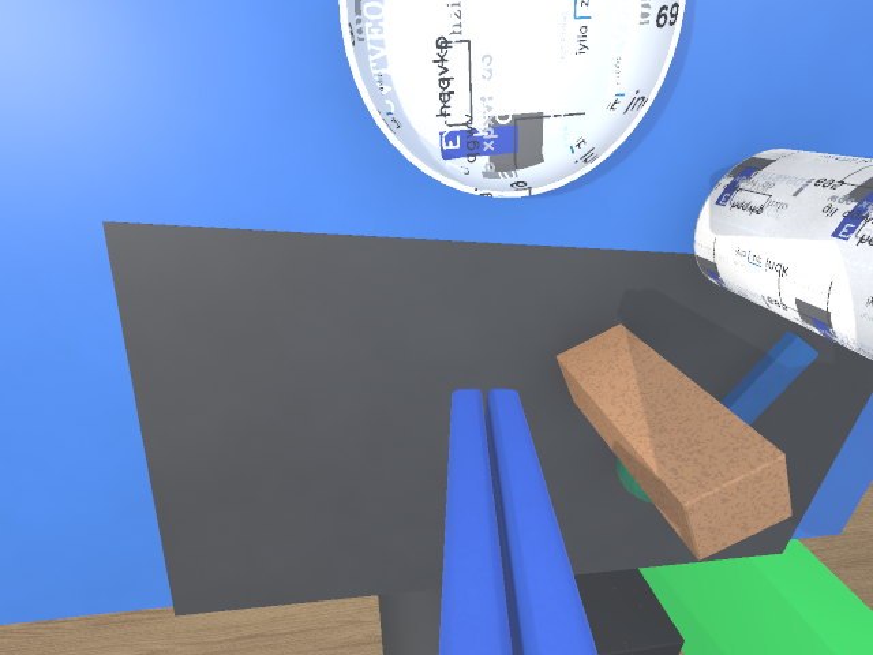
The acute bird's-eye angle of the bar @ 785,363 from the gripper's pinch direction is 56 deg.
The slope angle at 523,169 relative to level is 48 deg.
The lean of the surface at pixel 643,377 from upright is 0 deg.
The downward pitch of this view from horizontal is 62 deg.
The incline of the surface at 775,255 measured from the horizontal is 90 deg.
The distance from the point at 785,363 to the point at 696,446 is 6.3 in.
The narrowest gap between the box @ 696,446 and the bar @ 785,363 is 2.9 in.
